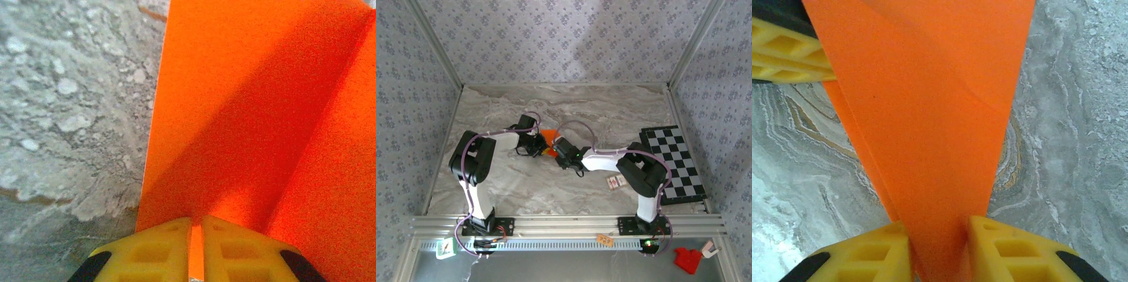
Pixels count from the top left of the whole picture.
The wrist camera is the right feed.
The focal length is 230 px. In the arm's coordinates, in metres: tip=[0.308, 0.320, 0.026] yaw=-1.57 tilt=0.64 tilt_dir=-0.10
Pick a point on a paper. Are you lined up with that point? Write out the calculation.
Paper: at (928, 117)
Going straight down, the gripper lands at: (943, 227)
Error right in the image ≈ -0.006 m
Error up in the image ≈ 0.044 m
Image right, in the arm's axes = (cos(yaw), sin(yaw)) = (cos(-1.57), sin(-1.57)) = (0.001, -1.000)
Image up, in the arm's axes = (-sin(yaw), cos(yaw)) = (1.000, 0.001)
Move = error right × image right + error up × image up = -0.006 × (0.001, -1.000) + 0.044 × (1.000, 0.001) = (0.044, 0.006) m
Goal = tip + move = (0.308, 0.320) + (0.044, 0.006) = (0.352, 0.326) m
Distance to move = √(0.044² + 0.006²) = 0.044 m
Lined up (within 0.02 m)? 0.044 ≥ 0.02, so no
